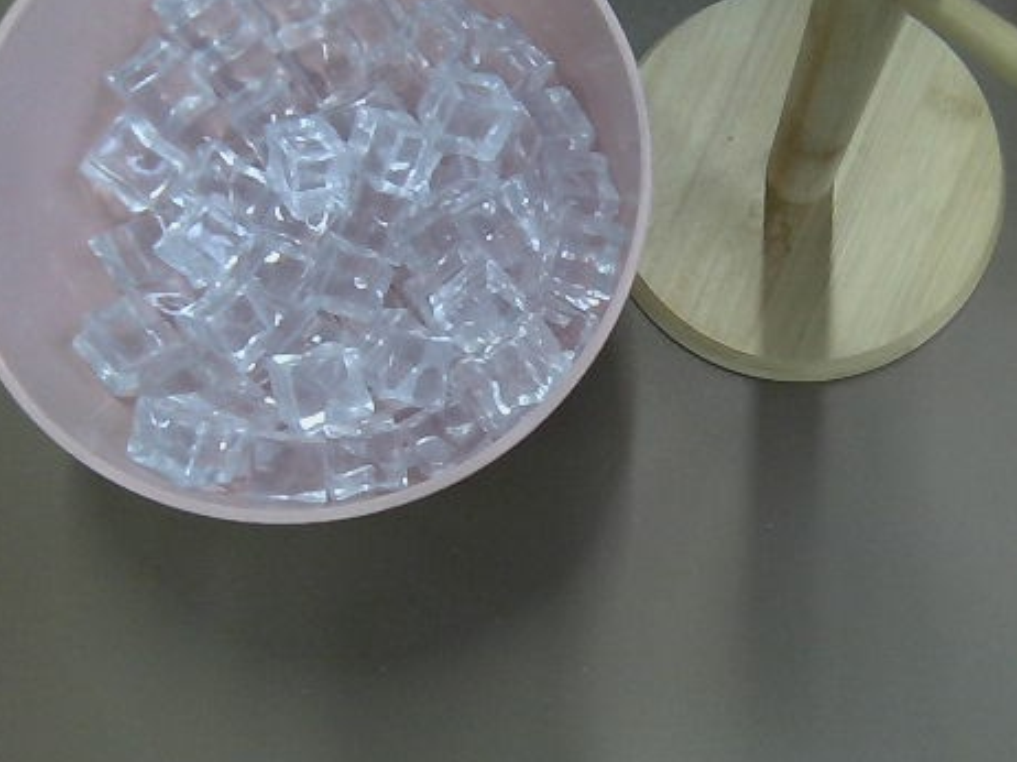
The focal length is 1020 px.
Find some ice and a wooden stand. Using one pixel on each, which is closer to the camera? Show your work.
Ice: pixel (117, 342), depth ≈ 31.6 cm
Wooden stand: pixel (830, 177), depth ≈ 35.7 cm
Comparison: 31.6 < 35.7
Closer: ice
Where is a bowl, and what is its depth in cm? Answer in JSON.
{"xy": [25, 216], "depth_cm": 30.9}
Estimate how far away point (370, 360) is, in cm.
31.6
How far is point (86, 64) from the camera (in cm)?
31.9
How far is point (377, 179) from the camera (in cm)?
33.2
